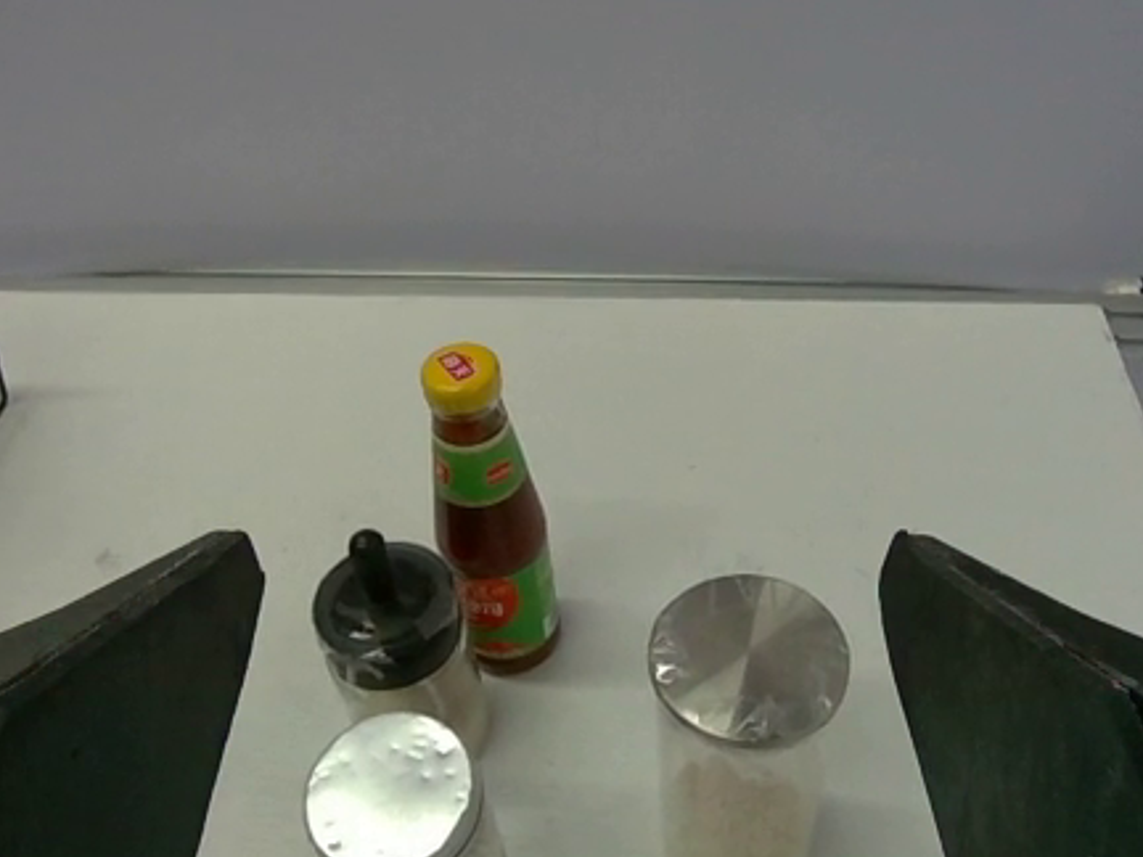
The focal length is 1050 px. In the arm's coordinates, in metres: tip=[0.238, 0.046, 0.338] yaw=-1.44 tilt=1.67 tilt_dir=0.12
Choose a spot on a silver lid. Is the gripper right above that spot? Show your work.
Silver lid: at (744, 649)
Going straight down, the gripper lands: below the image
Gap right in the image ≈ 0.043 m
Gap up in the image ≈ 0.107 m
Image right, in the arm's axes = (cos(yaw), sin(yaw)) = (cos(-1.44), sin(-1.44)) = (0.130, -0.991)
Image up, in the arm's axes = (-sin(yaw), cos(yaw)) = (0.991, 0.130)
Move = gap right × image right + gap up × image up = 0.043 × (0.130, -0.991) + 0.107 × (0.991, 0.130) = (0.112, -0.029) m
Target = tip + move = (0.238, 0.046) + (0.112, -0.029) = (0.350, 0.017) m
Distance to move = √(0.112² + (-0.029)²) = 0.116 m
Lined up (within 0.02 m)? 0.116 ≥ 0.02, so no
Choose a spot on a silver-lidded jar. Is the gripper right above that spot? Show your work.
Silver-lidded jar: at (403, 831)
Going straight down, the gripper lands: below the image
Gap right in the image ≈ -0.069 m
Gap up in the image ≈ 0.050 m
Image right, in the arm's axes = (cos(yaw), sin(yaw)) = (cos(-1.44), sin(-1.44)) = (0.130, -0.991)
Image up, in the arm's axes = (-sin(yaw), cos(yaw)) = (0.991, 0.130)
Move = gap right × image right + gap up × image up = -0.069 × (0.130, -0.991) + 0.050 × (0.991, 0.130) = (0.041, 0.075) m
Target = tip + move = (0.238, 0.046) + (0.041, 0.075) = (0.279, 0.121) m
Distance to move = √(0.041² + 0.075²) = 0.085 m
Lined up (within 0.02 m)? 0.085 ≥ 0.02, so no
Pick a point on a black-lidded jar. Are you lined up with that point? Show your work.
Black-lidded jar: at (387, 609)
Going straight down, the gripper lands: below the image
Gap right in the image ≈ -0.096 m
Gap up in the image ≈ 0.162 m
Image right, in the arm's axes = (cos(yaw), sin(yaw)) = (cos(-1.44), sin(-1.44)) = (0.130, -0.991)
Image up, in the arm's axes = (-sin(yaw), cos(yaw)) = (0.991, 0.130)
Move = gap right × image right + gap up × image up = -0.096 × (0.130, -0.991) + 0.162 × (0.991, 0.130) = (0.148, 0.116) m
Target = tip + move = (0.238, 0.046) + (0.148, 0.116) = (0.386, 0.162) m
Distance to move = √(0.148² + 0.116²) = 0.188 m
Lined up (within 0.02 m)? 0.188 ≥ 0.02, so no
